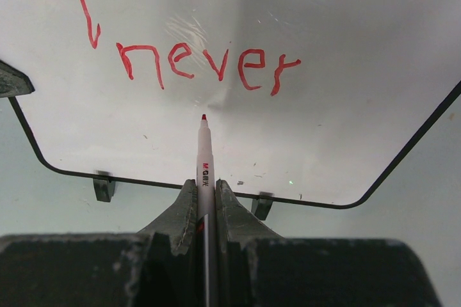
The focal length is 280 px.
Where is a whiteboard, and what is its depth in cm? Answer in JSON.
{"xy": [325, 77], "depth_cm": 16.4}
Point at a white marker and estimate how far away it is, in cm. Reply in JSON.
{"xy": [204, 160], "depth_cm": 15.0}
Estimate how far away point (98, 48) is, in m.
0.173
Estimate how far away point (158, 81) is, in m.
0.184
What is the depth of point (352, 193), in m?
0.236
